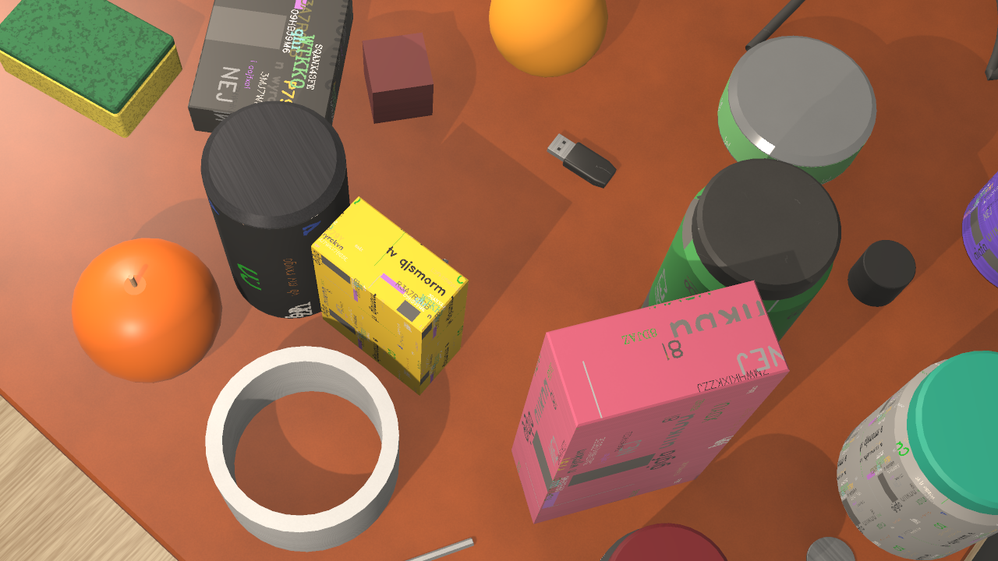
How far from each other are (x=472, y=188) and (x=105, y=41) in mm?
217

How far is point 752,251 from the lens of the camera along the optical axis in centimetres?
54.9

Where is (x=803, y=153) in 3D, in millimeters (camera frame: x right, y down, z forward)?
(168, -70, 706)

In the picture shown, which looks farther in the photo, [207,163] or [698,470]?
[698,470]

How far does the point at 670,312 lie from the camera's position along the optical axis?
1.668 ft

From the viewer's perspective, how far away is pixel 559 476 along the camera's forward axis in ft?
1.844

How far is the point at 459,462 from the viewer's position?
661 millimetres

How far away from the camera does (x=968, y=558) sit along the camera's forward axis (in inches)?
61.73

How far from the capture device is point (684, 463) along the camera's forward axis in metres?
0.618

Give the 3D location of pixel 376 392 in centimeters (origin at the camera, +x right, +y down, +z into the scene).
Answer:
(-5.9, 5.4, 62.3)

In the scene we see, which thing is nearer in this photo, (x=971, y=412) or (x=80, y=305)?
(x=971, y=412)

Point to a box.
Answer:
[642, 398]

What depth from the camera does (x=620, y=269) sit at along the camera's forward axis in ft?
2.328

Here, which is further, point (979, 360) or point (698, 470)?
point (698, 470)

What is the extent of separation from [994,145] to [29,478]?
1.192 m

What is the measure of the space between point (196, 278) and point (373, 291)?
0.099 meters

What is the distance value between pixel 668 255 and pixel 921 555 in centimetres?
20.2

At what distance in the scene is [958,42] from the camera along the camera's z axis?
30.86 inches
